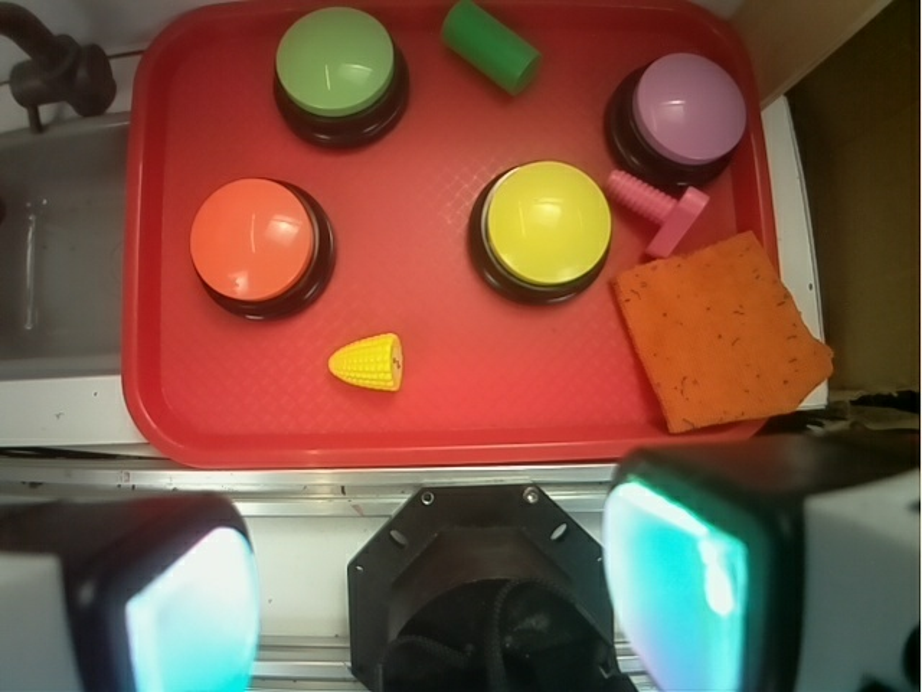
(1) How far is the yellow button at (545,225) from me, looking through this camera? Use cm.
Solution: 28.0 cm
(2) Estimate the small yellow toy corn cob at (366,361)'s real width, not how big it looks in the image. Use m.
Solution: 0.030 m
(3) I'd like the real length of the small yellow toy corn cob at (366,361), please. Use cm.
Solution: 4.6 cm
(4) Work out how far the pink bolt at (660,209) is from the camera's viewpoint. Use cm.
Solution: 30.3 cm
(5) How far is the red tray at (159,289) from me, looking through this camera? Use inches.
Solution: 11.8 in
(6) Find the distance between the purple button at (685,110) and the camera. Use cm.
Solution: 29.4 cm
